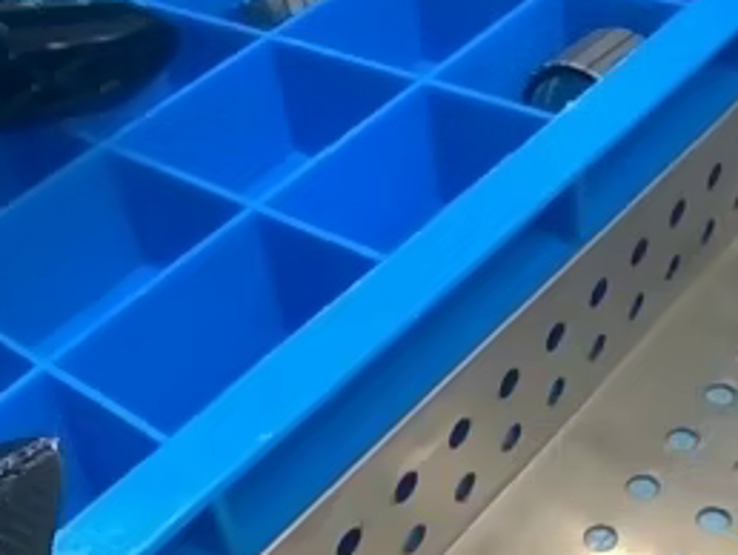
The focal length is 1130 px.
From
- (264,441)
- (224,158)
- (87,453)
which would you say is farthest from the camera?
(224,158)

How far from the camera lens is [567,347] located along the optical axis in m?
0.22

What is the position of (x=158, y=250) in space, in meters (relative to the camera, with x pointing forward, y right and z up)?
(0.271, -0.050, 0.006)

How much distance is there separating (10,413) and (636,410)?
4.97 inches

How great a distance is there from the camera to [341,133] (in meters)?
0.29

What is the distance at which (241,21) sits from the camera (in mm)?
350

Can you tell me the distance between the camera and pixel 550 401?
228mm

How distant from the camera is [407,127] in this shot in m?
0.27

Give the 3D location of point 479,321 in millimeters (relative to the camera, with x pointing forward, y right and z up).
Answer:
(204, 20, -8)

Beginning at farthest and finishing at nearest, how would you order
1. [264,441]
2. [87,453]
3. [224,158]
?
[224,158]
[87,453]
[264,441]

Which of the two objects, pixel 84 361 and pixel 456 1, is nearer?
pixel 84 361

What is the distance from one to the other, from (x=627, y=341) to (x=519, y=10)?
0.09 metres

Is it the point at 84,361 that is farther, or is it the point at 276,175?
the point at 276,175

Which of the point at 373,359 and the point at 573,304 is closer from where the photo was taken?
the point at 373,359

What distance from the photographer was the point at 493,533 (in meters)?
0.22

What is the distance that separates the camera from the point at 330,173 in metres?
0.26

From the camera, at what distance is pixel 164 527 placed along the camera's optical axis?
0.15 metres

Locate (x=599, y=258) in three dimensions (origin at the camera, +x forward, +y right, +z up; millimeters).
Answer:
(221, 44, 3)

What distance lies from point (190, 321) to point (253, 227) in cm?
2.4

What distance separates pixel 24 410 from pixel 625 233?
0.12 metres

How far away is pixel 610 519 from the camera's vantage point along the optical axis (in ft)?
0.72

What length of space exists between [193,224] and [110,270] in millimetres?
33

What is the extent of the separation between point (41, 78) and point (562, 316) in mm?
133
